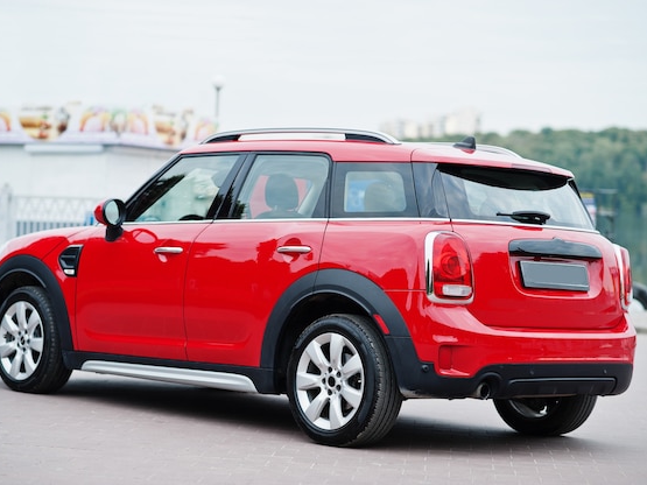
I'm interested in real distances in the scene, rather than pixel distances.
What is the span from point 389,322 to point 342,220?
0.94m

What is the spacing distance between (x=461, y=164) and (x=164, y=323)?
2.47 m

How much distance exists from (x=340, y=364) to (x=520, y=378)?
105cm

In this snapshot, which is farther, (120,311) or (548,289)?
(120,311)

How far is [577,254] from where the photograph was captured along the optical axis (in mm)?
11544

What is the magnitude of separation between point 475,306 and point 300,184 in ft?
5.96

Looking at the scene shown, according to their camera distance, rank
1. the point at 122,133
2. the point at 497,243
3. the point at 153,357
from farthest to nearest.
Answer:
the point at 122,133 > the point at 153,357 > the point at 497,243

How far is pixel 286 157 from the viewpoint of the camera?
495 inches

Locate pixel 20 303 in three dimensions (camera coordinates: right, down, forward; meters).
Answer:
(-2.18, 0.44, 14.51)

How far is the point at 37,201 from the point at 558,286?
110 ft

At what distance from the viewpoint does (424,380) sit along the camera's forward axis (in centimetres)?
1078

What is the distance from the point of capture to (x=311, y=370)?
38.3ft

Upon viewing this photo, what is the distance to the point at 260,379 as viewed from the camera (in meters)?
12.0

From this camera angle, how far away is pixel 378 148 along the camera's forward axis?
11875 mm

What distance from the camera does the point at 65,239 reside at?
46.6ft

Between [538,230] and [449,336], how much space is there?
105 centimetres

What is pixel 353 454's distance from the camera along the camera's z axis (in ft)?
36.6

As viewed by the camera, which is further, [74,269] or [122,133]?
[122,133]

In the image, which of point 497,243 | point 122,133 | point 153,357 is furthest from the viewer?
point 122,133

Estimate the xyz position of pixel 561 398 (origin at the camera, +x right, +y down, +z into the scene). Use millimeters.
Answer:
(1519, 994, 12922)

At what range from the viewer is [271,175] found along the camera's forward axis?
12.6 meters

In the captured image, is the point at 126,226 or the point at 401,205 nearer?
the point at 401,205

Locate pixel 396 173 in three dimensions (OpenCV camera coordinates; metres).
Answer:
(0.42, -0.40, 11.57)
